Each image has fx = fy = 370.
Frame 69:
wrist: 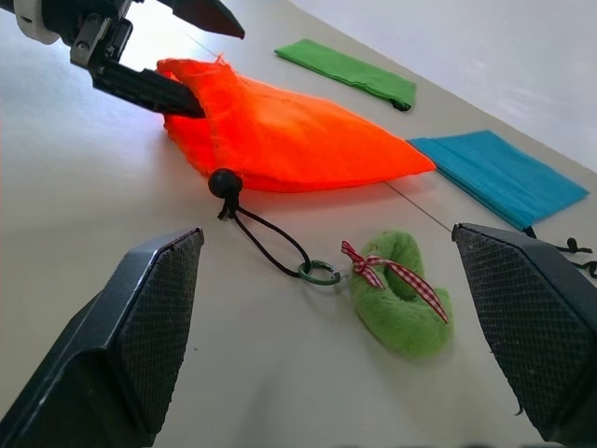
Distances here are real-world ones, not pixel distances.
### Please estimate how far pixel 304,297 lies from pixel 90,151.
168 mm

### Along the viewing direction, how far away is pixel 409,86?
574 mm

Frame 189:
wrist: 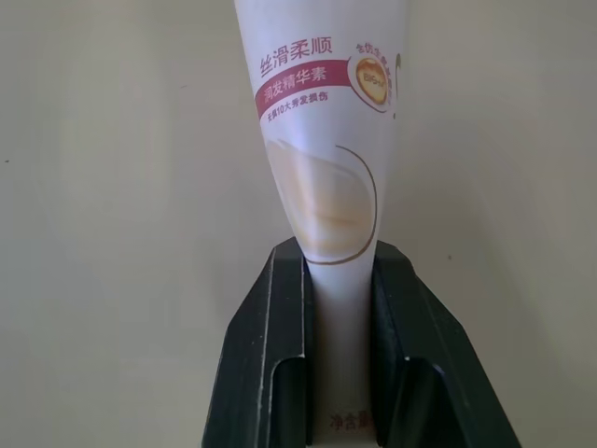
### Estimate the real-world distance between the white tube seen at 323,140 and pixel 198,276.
67 mm

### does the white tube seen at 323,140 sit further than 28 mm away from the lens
yes

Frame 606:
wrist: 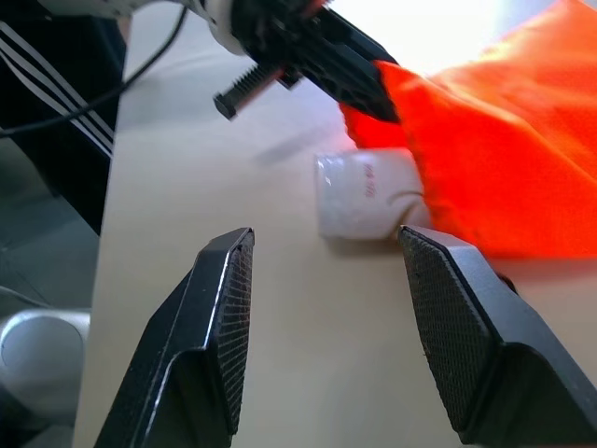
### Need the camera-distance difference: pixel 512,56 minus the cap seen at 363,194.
41 mm

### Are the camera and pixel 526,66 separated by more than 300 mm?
no

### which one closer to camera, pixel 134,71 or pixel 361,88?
pixel 361,88

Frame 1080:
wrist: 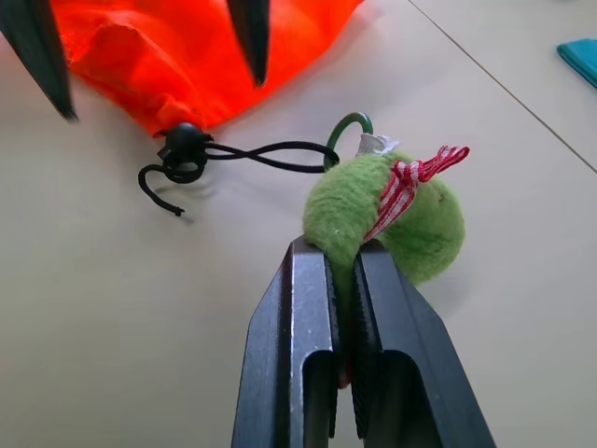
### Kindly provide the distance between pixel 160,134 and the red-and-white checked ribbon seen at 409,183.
122 mm

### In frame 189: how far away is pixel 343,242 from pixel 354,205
7 mm

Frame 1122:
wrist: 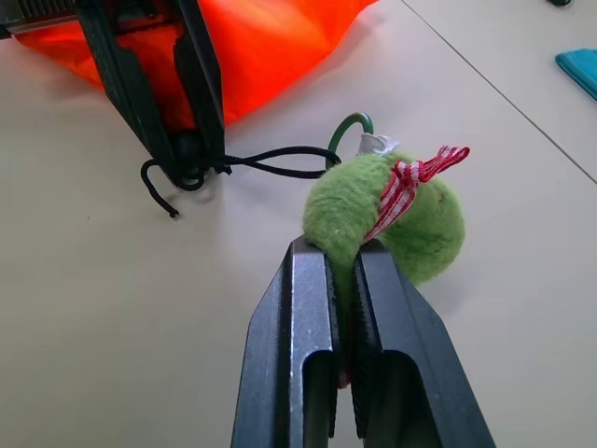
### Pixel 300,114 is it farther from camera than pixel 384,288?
yes

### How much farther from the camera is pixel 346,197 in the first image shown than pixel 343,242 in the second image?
222 mm

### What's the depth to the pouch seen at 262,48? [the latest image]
192 mm

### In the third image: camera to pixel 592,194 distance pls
149 mm

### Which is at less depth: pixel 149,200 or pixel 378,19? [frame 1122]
pixel 149,200

